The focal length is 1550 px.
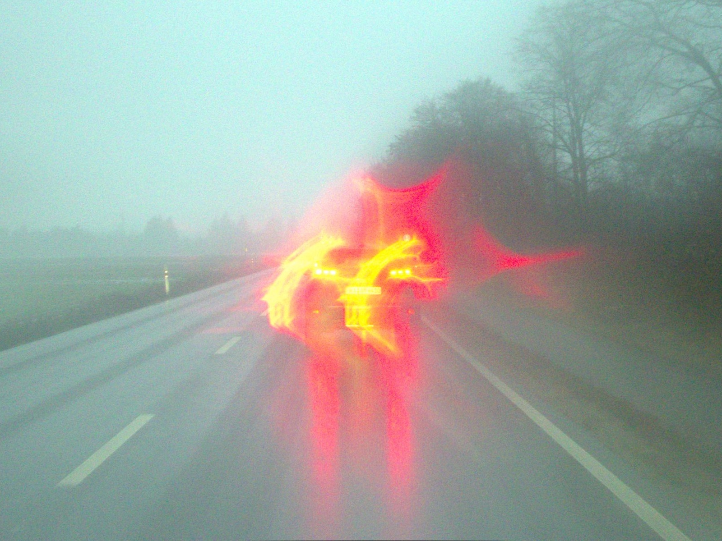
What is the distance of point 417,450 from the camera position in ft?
72.5

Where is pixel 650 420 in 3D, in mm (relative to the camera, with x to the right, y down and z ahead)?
(2691, 1381, 14329)

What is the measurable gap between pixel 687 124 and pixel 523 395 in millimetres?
24692

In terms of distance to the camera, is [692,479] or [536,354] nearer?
[692,479]

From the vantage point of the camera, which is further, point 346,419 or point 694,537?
point 346,419

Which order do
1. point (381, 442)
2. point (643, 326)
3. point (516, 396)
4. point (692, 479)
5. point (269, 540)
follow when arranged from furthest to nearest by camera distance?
point (643, 326) → point (381, 442) → point (516, 396) → point (692, 479) → point (269, 540)

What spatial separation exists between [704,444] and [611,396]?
483 centimetres

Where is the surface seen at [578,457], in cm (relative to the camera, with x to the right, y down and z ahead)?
(164, 140, 1163)

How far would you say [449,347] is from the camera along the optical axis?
22.2 metres

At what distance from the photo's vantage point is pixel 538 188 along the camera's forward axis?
57018mm

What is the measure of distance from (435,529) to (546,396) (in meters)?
8.41

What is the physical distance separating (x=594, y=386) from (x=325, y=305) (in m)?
5.11

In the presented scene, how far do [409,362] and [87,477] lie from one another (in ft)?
39.9

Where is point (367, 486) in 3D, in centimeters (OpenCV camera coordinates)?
(9, 305, 2200)

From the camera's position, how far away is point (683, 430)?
14.1m

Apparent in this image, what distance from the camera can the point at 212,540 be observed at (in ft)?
26.4

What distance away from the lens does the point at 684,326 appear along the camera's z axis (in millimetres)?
29814

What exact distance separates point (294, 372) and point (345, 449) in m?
1.33

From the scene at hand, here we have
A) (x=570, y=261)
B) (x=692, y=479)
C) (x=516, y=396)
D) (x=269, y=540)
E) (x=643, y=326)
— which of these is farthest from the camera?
(x=570, y=261)

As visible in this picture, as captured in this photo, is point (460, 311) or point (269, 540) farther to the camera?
point (460, 311)

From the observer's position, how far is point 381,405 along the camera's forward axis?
22123mm

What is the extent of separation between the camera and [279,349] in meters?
22.1

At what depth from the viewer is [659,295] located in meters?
32.6
